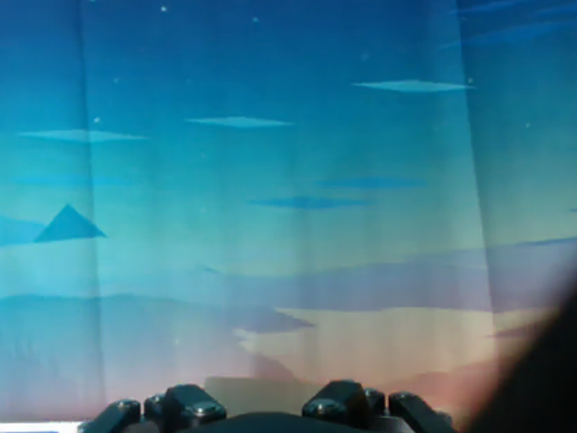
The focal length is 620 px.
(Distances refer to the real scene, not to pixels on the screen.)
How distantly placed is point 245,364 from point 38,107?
18.1 cm

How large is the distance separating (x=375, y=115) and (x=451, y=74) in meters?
0.048

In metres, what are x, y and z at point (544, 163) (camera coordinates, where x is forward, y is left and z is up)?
(0.343, -0.139, 0.028)

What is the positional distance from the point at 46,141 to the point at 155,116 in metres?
0.061

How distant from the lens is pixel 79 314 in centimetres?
33.4

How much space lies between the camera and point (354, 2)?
351 mm

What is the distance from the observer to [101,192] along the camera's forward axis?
0.339m

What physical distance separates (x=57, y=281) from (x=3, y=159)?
0.240ft

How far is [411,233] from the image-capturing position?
339mm

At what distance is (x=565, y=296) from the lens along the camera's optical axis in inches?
13.19

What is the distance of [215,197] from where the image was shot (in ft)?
1.115

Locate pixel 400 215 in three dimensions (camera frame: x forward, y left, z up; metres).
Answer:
(0.340, -0.061, 0.001)

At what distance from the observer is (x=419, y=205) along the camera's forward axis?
13.42 inches

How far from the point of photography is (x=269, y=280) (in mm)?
336

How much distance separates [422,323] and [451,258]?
0.126 feet

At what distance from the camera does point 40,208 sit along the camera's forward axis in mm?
338

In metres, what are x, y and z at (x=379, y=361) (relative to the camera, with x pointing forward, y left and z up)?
(0.333, -0.048, -0.077)
